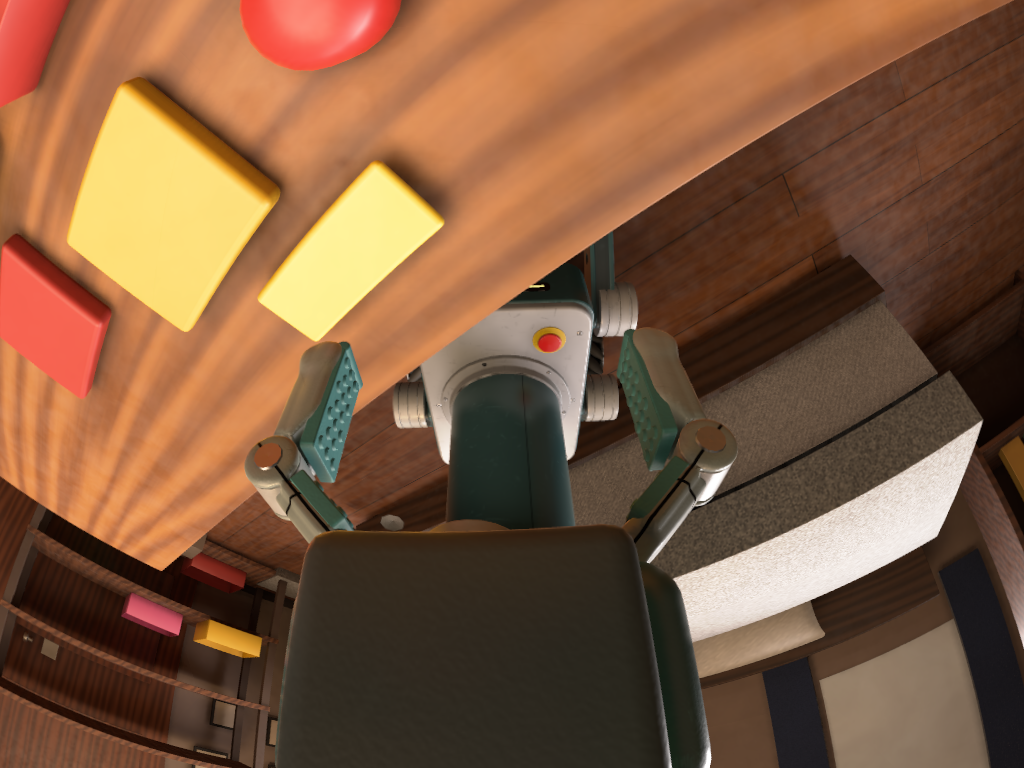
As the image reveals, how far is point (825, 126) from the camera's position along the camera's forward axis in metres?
0.789

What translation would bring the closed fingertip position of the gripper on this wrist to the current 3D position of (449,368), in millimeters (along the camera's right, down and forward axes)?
(-87, -15, 564)

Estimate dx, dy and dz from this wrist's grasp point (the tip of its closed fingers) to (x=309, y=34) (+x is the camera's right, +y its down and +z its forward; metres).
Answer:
(-0.074, -0.131, 0.014)

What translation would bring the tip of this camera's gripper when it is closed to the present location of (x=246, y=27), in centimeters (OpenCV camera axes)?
(-10.4, -14.1, 0.9)

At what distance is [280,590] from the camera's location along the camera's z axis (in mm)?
2423

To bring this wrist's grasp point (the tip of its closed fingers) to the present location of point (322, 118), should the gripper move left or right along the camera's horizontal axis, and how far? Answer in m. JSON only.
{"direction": "left", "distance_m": 0.089}

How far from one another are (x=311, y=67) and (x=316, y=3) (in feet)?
0.102

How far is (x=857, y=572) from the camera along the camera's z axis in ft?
3.867

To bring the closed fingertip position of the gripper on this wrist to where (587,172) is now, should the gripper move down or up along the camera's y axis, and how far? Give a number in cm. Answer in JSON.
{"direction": "up", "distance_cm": 10.4}

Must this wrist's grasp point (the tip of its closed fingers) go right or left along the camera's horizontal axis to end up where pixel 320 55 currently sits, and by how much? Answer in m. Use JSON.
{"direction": "left", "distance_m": 0.071}

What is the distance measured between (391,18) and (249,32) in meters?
0.063

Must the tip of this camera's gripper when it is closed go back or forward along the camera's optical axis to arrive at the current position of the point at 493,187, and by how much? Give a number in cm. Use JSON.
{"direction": "forward", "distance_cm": 11.0}

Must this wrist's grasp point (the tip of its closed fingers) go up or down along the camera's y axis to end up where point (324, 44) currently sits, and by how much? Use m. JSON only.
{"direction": "up", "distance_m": 0.128}

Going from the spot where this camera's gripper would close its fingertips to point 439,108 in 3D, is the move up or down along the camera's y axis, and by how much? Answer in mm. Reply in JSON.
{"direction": "up", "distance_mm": 127}

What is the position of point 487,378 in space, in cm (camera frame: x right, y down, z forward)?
(-3.5, -0.8, 66.7)

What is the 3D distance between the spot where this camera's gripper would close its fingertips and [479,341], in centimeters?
53.3

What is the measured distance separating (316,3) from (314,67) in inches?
1.22

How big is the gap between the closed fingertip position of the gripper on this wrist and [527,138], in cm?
14.8

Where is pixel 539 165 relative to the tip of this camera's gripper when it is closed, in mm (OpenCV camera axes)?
(21, -106, 101)

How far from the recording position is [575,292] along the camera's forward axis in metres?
0.630
